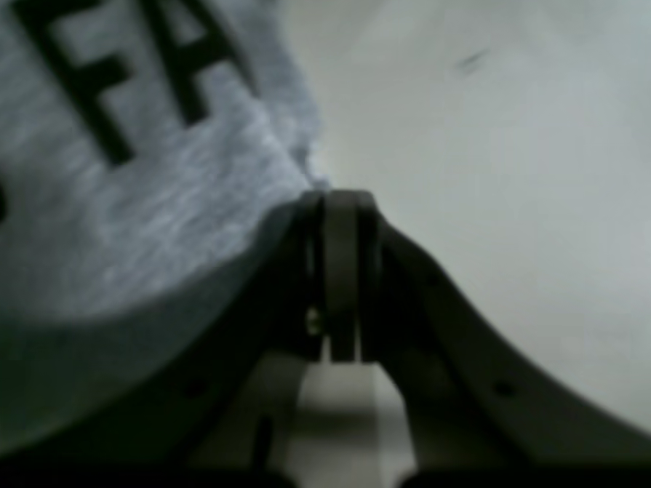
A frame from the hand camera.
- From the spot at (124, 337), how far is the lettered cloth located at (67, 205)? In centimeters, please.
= 3.7
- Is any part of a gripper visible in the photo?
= Yes, at the bottom.
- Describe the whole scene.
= A blurry close-up shows a black gripper reaching in from the bottom of the frame. Grey fabric with large dark letters fills the left side, with its edge close to the gripper's tips. The right side is mostly a plain, pale surface.
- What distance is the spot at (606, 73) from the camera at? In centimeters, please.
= 8.9
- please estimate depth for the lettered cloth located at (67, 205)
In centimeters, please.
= 10.7
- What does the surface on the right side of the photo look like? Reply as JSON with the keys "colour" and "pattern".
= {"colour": "pale grey or off-white", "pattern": "mostly plain"}
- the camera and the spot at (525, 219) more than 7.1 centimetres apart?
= Yep
